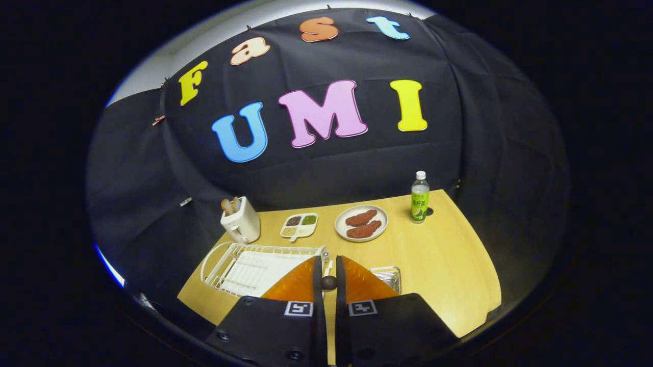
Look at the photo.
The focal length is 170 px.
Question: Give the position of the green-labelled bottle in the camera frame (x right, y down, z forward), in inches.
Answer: (11.4, 1.3, 19.2)

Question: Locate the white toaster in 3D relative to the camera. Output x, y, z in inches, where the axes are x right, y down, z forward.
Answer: (-14.3, 6.0, 23.5)

